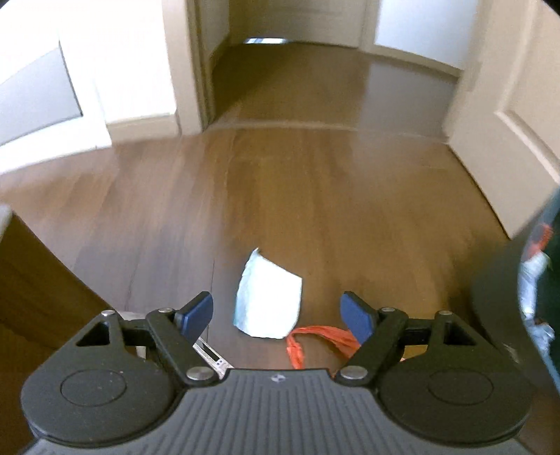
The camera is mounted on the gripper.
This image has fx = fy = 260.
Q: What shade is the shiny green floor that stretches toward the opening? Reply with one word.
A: Brown
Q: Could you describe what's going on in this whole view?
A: A glossy brown floor stretches toward an opening between pale walls, with a few pieces of what looks like litter lying on it. Among them are a flat whitish piece and a reddish-orange strip. Two black gripper fingers reach in from the bottom, and dark objects stand at the left and right edges.
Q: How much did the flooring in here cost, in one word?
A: Unknown
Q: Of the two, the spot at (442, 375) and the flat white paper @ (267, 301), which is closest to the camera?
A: the spot at (442, 375)
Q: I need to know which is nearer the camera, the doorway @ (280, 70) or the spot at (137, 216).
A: the spot at (137, 216)
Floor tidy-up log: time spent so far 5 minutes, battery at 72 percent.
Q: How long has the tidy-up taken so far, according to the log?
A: The tidy-up has taken 5 minutes so far.
